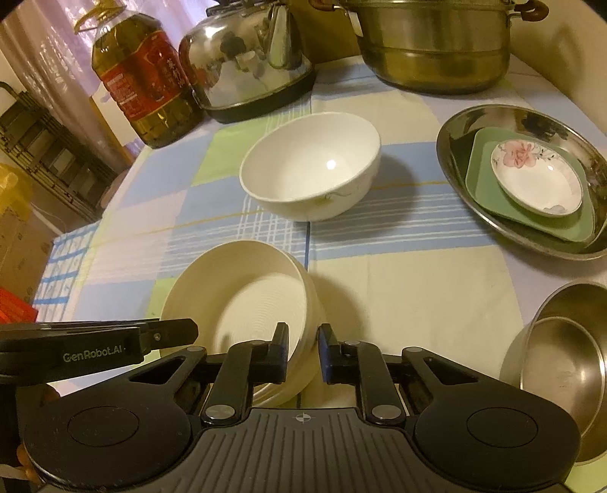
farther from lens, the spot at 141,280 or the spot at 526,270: the spot at 141,280
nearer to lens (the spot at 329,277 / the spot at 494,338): the spot at 494,338
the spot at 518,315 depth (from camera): 0.162 m
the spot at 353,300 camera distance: 0.215 m
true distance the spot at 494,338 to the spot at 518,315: 0.028 m
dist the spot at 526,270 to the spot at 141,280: 0.396 m
